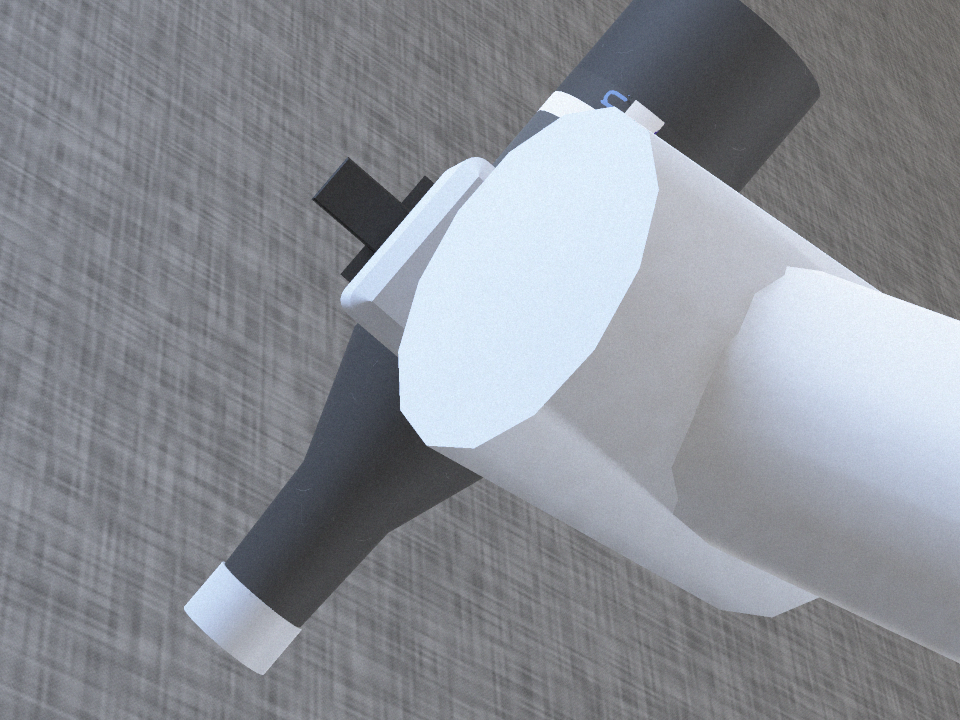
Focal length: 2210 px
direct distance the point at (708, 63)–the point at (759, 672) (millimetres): 699
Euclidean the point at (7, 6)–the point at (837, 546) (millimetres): 883
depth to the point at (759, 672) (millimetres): 1256
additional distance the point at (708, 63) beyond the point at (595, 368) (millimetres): 284
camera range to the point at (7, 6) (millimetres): 1132
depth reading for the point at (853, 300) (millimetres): 341
